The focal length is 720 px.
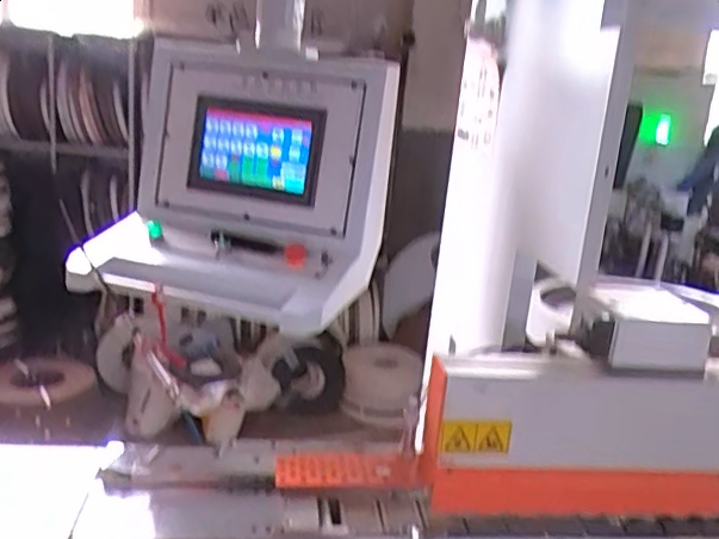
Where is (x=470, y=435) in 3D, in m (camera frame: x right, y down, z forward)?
(0.163, 0.245, 1.058)

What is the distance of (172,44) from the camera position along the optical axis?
1.343 m

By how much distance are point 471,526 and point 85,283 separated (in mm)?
762

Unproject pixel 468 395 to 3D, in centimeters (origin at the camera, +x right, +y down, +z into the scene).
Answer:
(15.7, 18.2, 103.9)

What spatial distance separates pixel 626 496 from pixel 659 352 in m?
0.230

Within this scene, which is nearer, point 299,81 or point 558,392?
point 558,392

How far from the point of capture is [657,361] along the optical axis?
1.093 metres

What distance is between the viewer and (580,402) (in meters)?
1.061

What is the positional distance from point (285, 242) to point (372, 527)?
0.535 metres

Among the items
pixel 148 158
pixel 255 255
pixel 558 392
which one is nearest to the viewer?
pixel 558 392

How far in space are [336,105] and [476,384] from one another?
1.977ft

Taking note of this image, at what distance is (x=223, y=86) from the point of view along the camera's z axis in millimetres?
1394

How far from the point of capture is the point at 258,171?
1393mm

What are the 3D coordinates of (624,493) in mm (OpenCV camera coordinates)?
(407, 344, 1104)

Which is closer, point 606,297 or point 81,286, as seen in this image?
point 606,297

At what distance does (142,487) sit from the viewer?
111.8 centimetres

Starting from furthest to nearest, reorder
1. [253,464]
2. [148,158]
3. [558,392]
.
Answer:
[148,158] → [253,464] → [558,392]

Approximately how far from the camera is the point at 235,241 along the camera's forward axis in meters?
1.325

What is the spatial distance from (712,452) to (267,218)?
864 millimetres

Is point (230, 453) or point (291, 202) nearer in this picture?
point (230, 453)

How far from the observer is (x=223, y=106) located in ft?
4.512

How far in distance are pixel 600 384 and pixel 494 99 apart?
0.621 meters

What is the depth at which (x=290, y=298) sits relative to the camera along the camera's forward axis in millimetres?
1204
